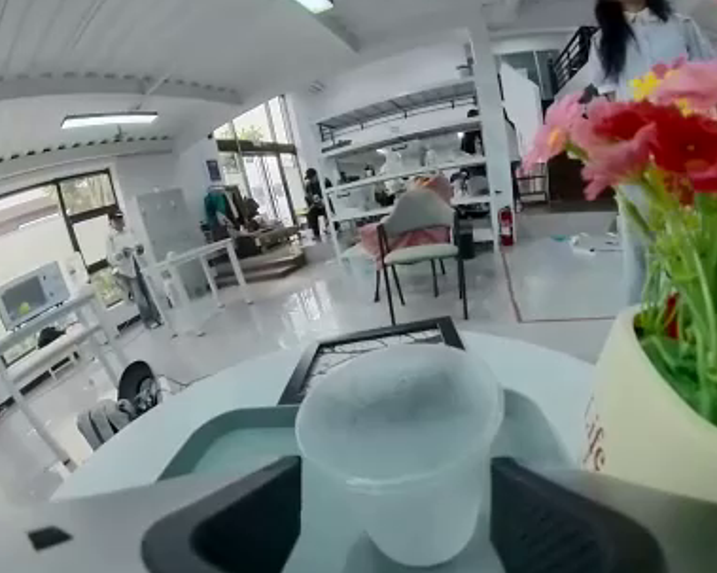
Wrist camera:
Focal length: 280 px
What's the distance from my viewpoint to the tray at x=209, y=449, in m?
It's roughly 0.190 m from the lens.
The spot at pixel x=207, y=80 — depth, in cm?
The depth is 327.5 cm.
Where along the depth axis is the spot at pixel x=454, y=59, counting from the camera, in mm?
6495 mm or so.
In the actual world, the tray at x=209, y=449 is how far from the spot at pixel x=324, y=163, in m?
Close to 3.680 m.
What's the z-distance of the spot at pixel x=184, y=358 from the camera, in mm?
It's 2188 mm away.
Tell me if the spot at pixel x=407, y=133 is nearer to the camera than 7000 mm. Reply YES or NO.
YES
